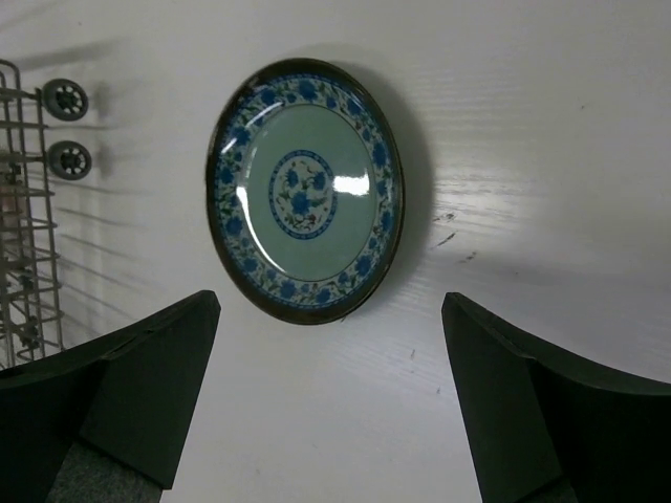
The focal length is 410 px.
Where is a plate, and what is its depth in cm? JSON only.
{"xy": [306, 173], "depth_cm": 24.4}
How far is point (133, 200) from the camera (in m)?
0.364
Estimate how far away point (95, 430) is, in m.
0.078
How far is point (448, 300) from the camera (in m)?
0.144
